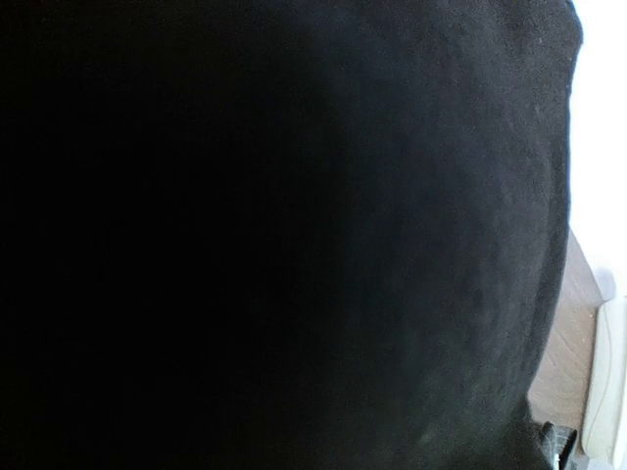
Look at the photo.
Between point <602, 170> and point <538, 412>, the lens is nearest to point <538, 412>.
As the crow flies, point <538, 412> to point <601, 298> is nineteen inches.
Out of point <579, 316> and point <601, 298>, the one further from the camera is point <601, 298>.
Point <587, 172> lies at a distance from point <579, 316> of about nine inches.
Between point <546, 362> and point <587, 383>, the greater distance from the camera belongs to point <587, 383>.
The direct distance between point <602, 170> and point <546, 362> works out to eleven inches.
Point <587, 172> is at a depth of fourteen inches.
